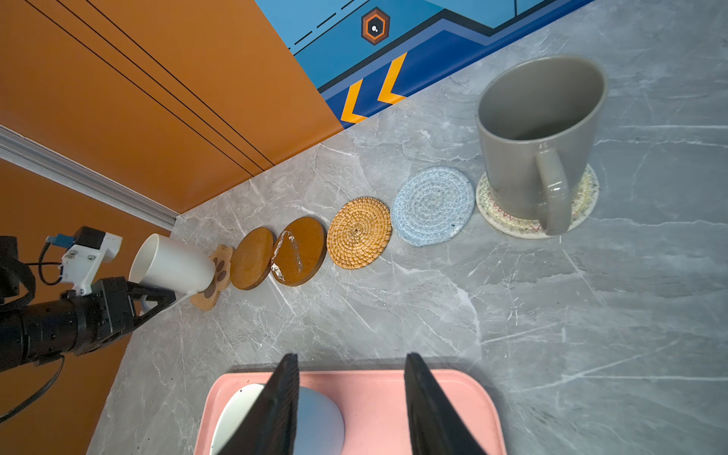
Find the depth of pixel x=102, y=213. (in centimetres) 65.2 centimetres.
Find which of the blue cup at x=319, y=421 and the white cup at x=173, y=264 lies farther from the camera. The white cup.
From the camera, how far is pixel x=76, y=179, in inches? 24.1 inches.
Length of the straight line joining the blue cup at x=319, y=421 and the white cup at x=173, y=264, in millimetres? 333 millimetres.
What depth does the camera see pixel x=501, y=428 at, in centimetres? 20.9 centimetres.
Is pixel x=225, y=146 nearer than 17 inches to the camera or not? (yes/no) No.
